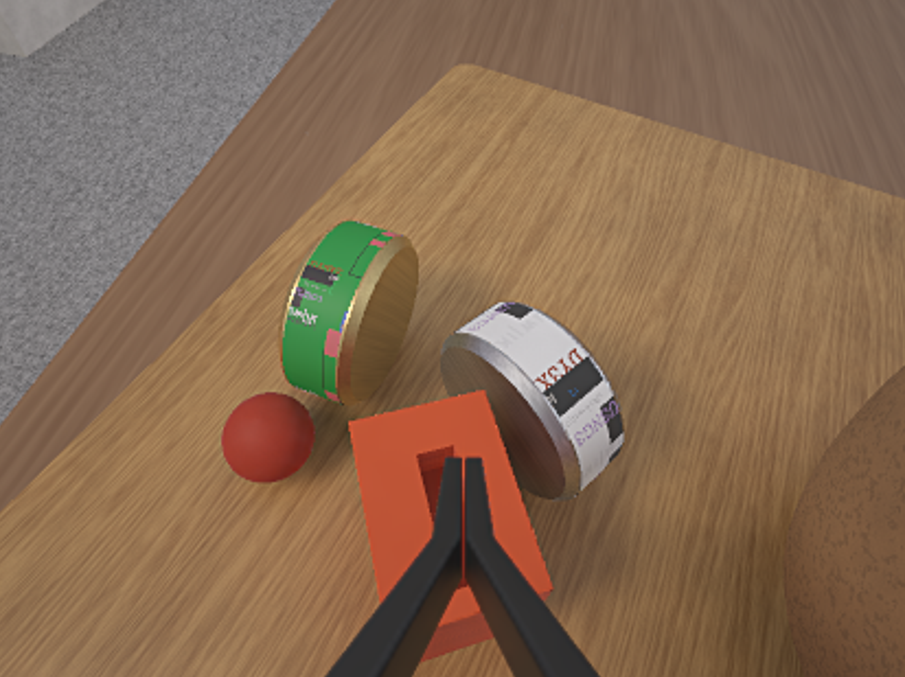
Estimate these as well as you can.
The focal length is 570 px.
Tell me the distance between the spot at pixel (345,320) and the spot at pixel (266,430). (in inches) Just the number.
2
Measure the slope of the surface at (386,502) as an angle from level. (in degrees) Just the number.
0
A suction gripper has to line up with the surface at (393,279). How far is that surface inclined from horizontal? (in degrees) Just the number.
89
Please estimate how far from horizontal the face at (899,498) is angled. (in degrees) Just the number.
90
